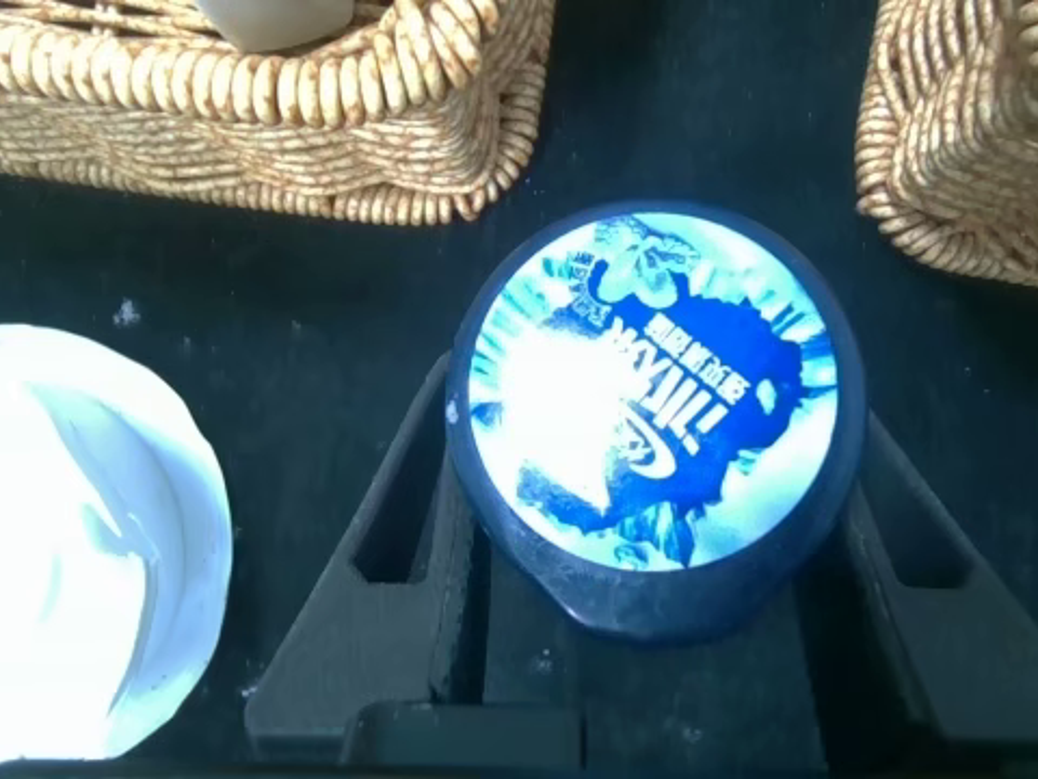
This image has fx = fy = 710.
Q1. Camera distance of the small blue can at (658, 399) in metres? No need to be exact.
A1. Estimated at 0.09 m.

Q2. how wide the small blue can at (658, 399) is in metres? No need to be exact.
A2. That'd be about 0.05 m.

